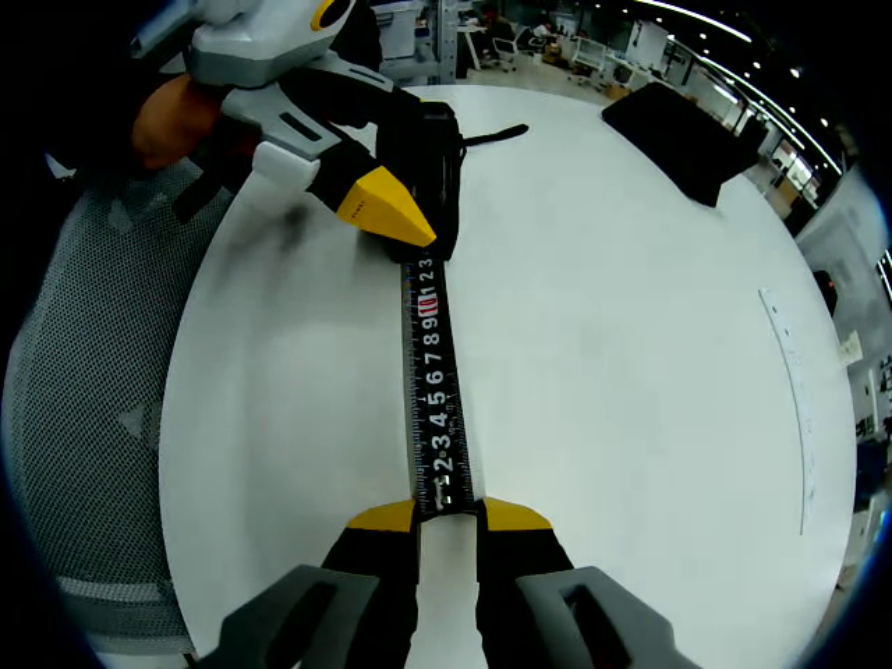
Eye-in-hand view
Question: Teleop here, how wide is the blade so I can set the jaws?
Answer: To grasp the blade, the gripper must open about 2.4 cm.

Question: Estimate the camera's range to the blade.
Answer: The blade appears at a camera distance of 12.4 cm.

